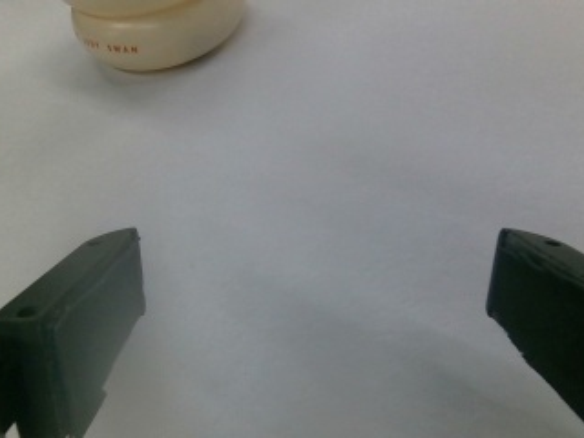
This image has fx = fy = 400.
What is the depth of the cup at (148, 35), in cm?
21.6
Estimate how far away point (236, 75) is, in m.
0.214
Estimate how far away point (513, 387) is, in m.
0.113
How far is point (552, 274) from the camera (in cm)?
7.4
